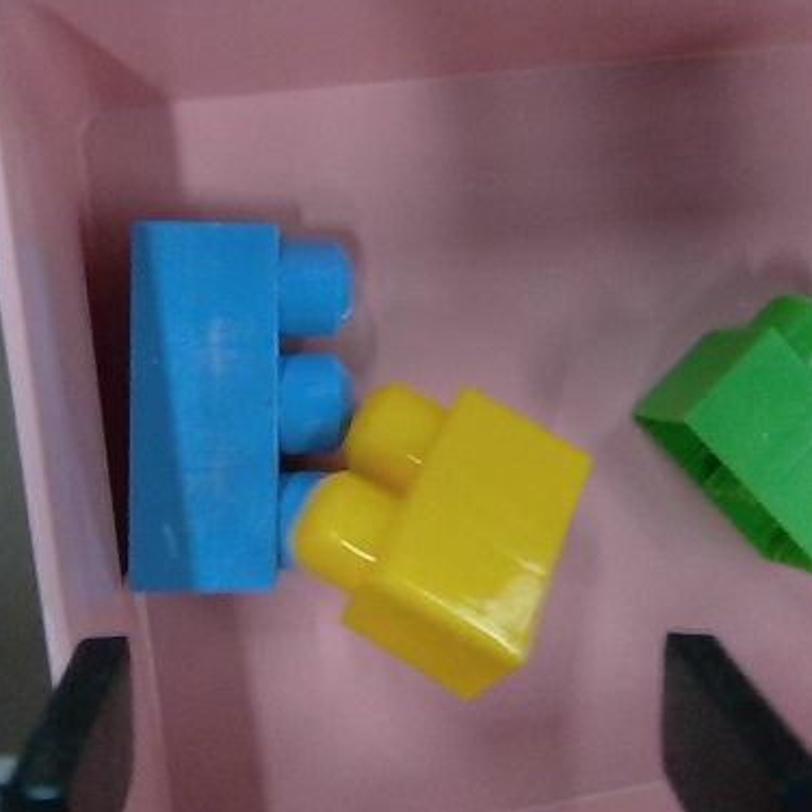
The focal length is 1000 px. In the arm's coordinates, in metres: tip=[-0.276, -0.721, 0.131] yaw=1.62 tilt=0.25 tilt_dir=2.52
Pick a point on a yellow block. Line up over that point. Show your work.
Yellow block: at (442, 522)
Spot straight below the gripper: (327, 564)
Error right in the picture ≈ 0.028 m
Error up in the picture ≈ 0.010 m
Picture right, in the arm's axes = (cos(yaw), sin(yaw)) = (cos(1.62), sin(1.62)) = (-0.049, 0.999)
Picture up, in the arm's axes = (-sin(yaw), cos(yaw)) = (-0.999, -0.049)
Move = error right × picture right + error up × picture up = 0.028 × (-0.049, 0.999) + 0.010 × (-0.999, -0.049) = (-0.011, 0.027) m
Goal = tip + move = (-0.276, -0.721) + (-0.011, 0.027) = (-0.287, -0.694) m
Length of the move = √((-0.011)² + 0.027²) = 0.029 m
Already lined up (within 0.02 m)? 0.029 ≥ 0.02, so no
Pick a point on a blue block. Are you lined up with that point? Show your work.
Blue block: at (226, 403)
Spot straight below the gripper: (327, 564)
Error right in the picture ≈ -0.023 m
Error up in the picture ≈ 0.039 m
Picture right, in the arm's axes = (cos(yaw), sin(yaw)) = (cos(1.62), sin(1.62)) = (-0.049, 0.999)
Picture up, in the arm's axes = (-sin(yaw), cos(yaw)) = (-0.999, -0.049)
Move = error right × picture right + error up × picture up = -0.023 × (-0.049, 0.999) + 0.039 × (-0.999, -0.049) = (-0.038, -0.025) m
Goal = tip + move = (-0.276, -0.721) + (-0.038, -0.025) = (-0.314, -0.746) m
Length of the move = √((-0.038)² + (-0.025)²) = 0.045 m
Lined up (within 0.02 m)? 0.045 ≥ 0.02, so no
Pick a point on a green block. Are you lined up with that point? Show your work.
Green block: at (789, 444)
Spot straight below the gripper: (327, 564)
Error right in the picture ≈ 0.129 m
Error up in the picture ≈ 0.025 m
Picture right, in the arm's axes = (cos(yaw), sin(yaw)) = (cos(1.62), sin(1.62)) = (-0.049, 0.999)
Picture up, in the arm's axes = (-sin(yaw), cos(yaw)) = (-0.999, -0.049)
Move = error right × picture right + error up × picture up = 0.129 × (-0.049, 0.999) + 0.025 × (-0.999, -0.049) = (-0.031, 0.128) m
Goal = tip + move = (-0.276, -0.721) + (-0.031, 0.128) = (-0.307, -0.593) m
Length of the move = √((-0.031)² + 0.128²) = 0.132 m
Lined up (within 0.02 m)? 0.132 ≥ 0.02, so no
